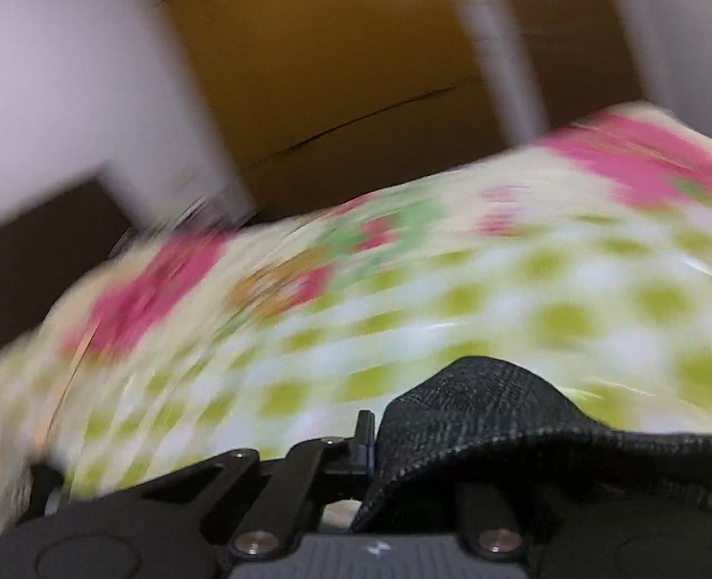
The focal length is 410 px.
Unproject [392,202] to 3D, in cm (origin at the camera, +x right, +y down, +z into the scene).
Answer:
(9.5, -23.0, 108.0)

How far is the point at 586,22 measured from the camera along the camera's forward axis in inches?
78.99

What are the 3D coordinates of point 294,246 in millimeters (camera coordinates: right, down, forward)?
(-161, -115, 1084)

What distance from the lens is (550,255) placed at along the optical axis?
475mm

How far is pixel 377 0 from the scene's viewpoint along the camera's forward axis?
1.817 metres

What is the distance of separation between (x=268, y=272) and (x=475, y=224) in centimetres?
48.9

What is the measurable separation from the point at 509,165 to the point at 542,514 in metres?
1.054

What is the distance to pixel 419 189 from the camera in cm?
111.4

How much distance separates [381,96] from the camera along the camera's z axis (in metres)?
2.072

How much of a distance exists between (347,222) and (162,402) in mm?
658

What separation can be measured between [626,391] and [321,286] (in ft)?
1.806

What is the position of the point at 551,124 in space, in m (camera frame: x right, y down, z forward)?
(1.280, -1.124, 2.387)

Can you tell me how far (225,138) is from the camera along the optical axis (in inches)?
92.77

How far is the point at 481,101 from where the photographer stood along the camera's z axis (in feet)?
6.522

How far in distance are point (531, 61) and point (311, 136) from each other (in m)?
1.512

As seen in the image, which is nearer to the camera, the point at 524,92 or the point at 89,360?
the point at 89,360

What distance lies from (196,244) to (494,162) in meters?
1.023

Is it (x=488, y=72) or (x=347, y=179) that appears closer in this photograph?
(x=488, y=72)

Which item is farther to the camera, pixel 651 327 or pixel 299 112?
pixel 299 112

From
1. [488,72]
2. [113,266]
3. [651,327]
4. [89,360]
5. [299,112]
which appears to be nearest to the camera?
[651,327]

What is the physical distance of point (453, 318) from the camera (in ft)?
1.580

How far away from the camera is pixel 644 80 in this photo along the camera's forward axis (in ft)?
6.783

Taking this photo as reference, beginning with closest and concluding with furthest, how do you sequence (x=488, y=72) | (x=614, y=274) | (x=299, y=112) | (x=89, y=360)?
(x=614, y=274) < (x=89, y=360) < (x=488, y=72) < (x=299, y=112)
